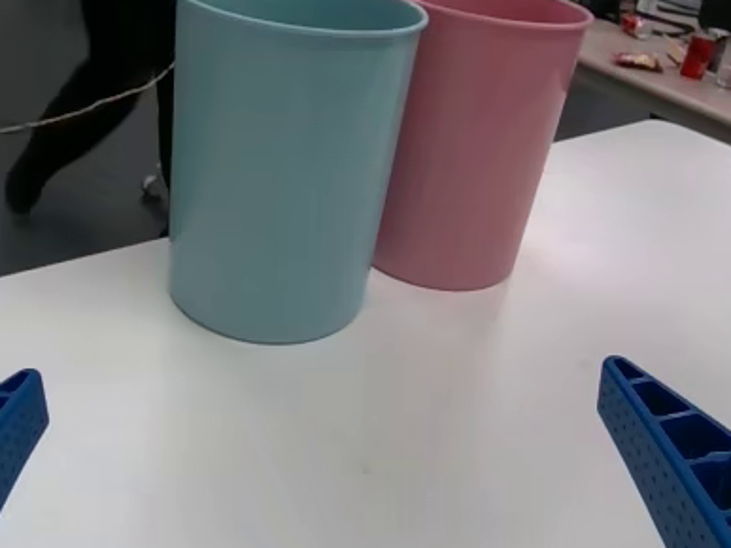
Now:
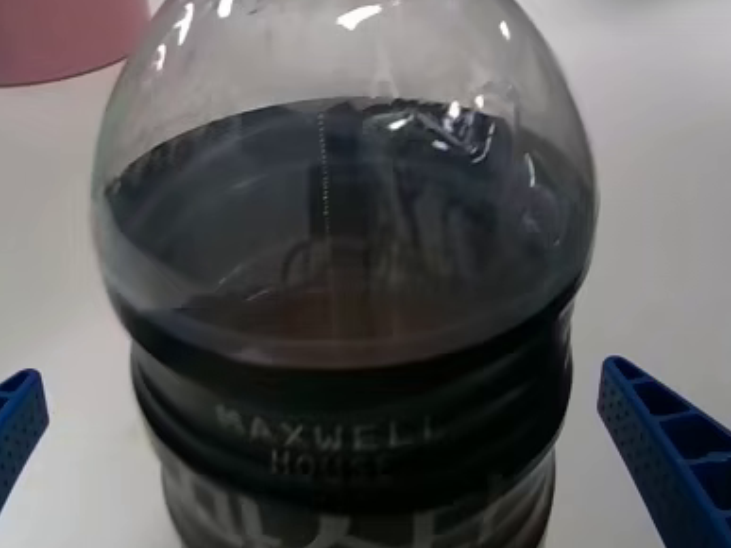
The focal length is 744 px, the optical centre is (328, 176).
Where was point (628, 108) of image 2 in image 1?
out of view
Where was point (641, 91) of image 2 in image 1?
out of view
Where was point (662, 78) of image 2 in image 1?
out of view
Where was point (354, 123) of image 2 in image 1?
out of view
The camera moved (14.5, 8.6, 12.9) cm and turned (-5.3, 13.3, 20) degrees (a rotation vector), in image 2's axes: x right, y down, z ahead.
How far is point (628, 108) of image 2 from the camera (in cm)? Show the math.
In image 1: out of view, so can't triangulate
Depth by eye ~ 38.8 cm
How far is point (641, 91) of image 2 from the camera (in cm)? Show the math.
In image 1: out of view, so can't triangulate
Depth by eye ~ 40.5 cm
